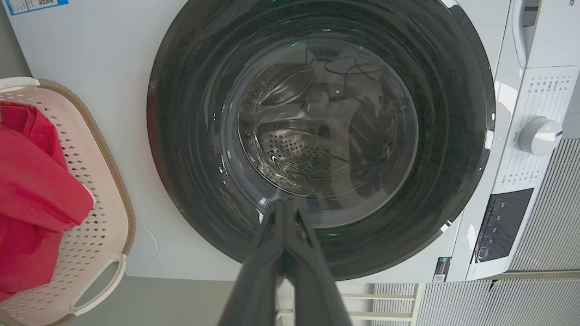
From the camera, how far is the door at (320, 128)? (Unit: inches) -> 15.1 inches
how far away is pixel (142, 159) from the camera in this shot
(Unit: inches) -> 16.0 inches
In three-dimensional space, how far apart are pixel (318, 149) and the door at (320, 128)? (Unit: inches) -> 1.3 inches
